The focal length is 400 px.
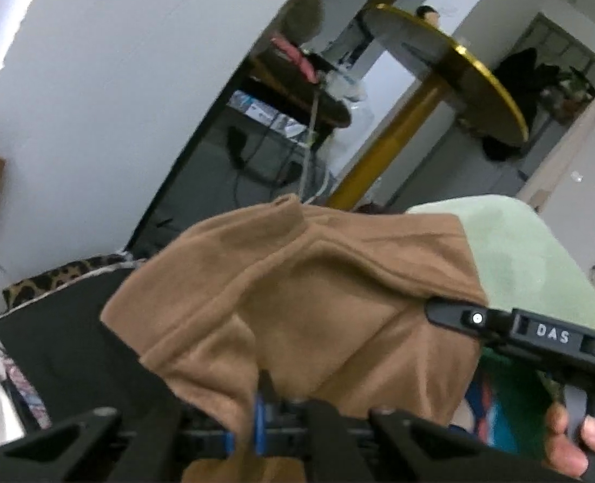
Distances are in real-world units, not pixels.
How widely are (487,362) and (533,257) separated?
0.114 meters

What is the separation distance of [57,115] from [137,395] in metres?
0.273

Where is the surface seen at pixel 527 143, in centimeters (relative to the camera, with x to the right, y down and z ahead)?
(156.5, -68.7, 232.6)

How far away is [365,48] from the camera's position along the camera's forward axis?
3182mm

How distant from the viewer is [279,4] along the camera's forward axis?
41.2cm

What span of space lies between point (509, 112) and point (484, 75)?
0.444ft

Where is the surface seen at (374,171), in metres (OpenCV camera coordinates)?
(0.218, -0.198, 1.109)

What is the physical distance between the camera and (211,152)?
70.7 cm

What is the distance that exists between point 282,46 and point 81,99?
1.378ft

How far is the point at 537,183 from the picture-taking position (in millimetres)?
1849

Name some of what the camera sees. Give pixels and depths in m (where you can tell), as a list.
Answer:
- gold-legged round table [449, 63]: 0.846 m
- brown fleece garment [298, 301]
- black garment [71, 355]: 0.287 m

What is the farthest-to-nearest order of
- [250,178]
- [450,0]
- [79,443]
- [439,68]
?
[450,0]
[439,68]
[250,178]
[79,443]

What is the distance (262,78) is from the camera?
0.616 metres

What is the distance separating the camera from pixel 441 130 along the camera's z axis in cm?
272.6

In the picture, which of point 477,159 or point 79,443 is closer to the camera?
point 79,443

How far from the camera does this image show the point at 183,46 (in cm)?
37.2

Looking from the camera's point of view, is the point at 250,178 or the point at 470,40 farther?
the point at 470,40

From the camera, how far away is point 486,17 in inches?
72.40
